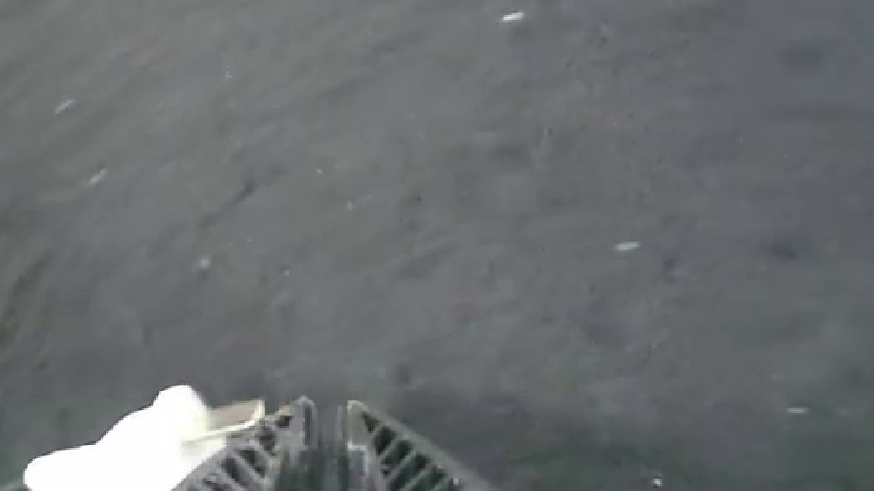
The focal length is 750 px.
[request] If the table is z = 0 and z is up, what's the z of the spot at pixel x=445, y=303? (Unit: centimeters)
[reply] 0.0
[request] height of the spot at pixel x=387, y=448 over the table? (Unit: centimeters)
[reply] 1.8
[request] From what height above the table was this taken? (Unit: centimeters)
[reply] 13.2
